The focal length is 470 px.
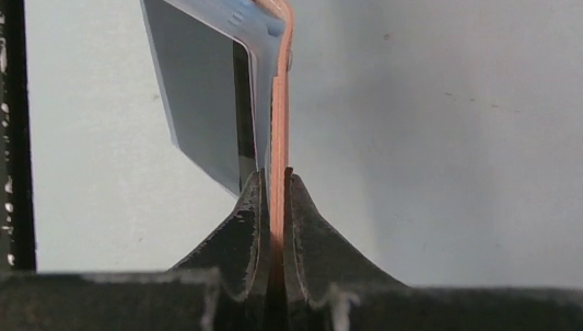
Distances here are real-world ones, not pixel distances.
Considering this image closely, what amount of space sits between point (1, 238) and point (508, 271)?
0.327 metres

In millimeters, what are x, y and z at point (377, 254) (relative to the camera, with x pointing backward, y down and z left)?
(-308, 57, -55)

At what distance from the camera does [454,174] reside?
1.024 ft

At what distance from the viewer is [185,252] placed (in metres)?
0.307

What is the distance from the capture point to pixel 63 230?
0.307m

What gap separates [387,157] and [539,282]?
0.406 feet

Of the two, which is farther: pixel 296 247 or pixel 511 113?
pixel 511 113

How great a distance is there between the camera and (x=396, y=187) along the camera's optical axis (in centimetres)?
31.1

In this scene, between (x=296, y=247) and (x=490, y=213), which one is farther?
(x=490, y=213)

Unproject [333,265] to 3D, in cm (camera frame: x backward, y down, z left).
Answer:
(-8.2, 1.7, -0.7)

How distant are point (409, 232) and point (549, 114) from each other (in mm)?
124

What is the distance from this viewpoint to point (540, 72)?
31.8cm

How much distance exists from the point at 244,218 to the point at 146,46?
248 mm

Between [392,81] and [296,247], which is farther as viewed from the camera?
[392,81]

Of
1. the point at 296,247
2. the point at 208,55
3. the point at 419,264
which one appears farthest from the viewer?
the point at 419,264

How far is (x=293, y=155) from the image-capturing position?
0.312 m

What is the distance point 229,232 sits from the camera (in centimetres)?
9.7

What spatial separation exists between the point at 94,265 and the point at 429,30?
0.272m

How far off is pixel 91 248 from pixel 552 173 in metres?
0.305

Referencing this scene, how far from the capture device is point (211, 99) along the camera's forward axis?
17.0 cm

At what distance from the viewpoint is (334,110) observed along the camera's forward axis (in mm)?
315

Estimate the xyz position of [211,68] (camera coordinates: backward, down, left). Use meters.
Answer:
(-0.158, -0.033, 0.027)

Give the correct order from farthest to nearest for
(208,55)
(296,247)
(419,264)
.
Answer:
(419,264) → (208,55) → (296,247)
